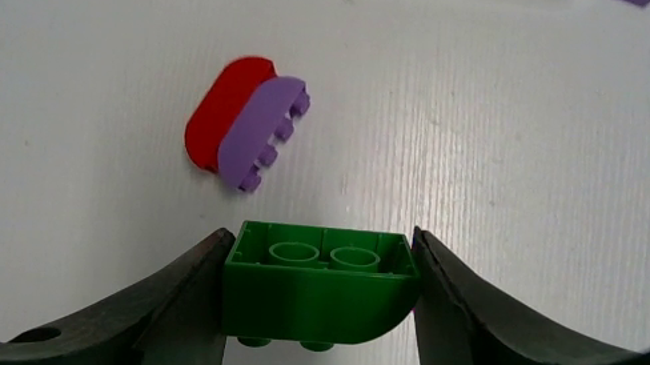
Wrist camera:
Q: Hey, how wide's the green brick? Use a full sentence.
A: The green brick has a width of 46 mm.
Q: i need the depth for the green brick
Use a full sentence.
A: In camera coordinates, the green brick has a depth of 122 mm.
